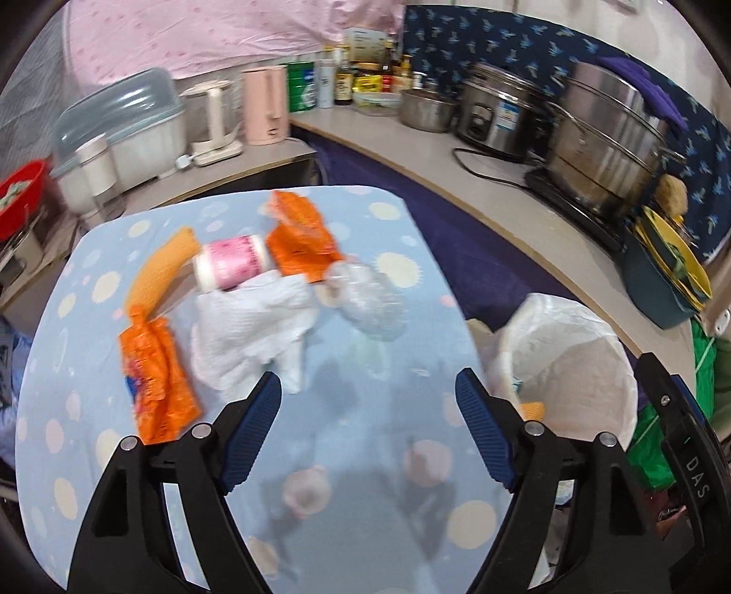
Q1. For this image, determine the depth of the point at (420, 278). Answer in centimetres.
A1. 37.0 cm.

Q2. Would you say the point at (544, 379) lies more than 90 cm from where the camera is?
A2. Nope.

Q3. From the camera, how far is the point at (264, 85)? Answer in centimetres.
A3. 56.1 cm.

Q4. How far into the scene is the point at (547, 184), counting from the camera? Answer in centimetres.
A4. 49.2 cm.

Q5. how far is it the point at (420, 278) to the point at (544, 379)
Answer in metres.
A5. 0.311 m.

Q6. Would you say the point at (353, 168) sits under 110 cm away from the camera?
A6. Yep.

